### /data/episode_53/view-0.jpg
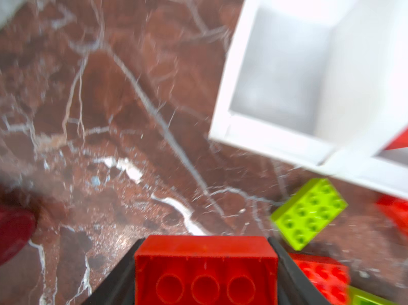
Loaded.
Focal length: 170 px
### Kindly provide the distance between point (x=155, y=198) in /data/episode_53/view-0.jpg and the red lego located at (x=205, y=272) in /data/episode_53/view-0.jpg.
~5 inches

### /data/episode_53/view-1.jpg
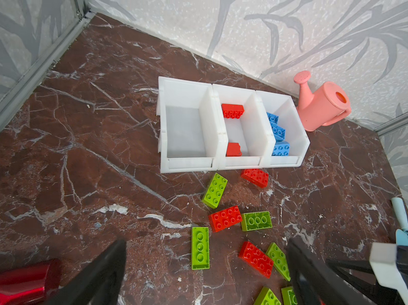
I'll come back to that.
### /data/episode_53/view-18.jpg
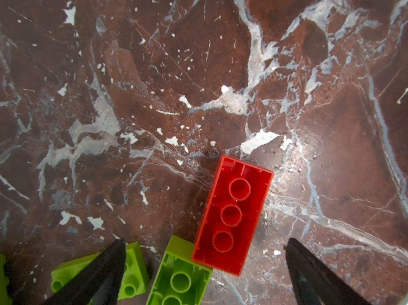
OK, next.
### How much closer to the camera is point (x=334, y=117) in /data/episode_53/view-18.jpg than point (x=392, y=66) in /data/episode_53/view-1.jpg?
17 inches

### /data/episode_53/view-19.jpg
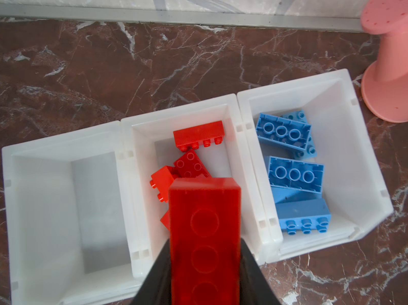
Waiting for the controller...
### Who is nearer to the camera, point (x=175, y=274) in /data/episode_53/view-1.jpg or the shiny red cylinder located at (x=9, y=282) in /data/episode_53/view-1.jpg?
The shiny red cylinder located at (x=9, y=282) in /data/episode_53/view-1.jpg

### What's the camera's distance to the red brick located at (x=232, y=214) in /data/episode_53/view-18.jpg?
~4 inches

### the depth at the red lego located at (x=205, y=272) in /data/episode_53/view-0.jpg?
~3 inches

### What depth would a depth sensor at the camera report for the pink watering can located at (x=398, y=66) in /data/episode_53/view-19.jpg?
~8 inches

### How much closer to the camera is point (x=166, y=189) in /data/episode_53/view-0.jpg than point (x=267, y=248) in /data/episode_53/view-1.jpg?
7 inches

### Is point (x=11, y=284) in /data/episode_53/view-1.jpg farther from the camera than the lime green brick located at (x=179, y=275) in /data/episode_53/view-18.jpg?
Yes

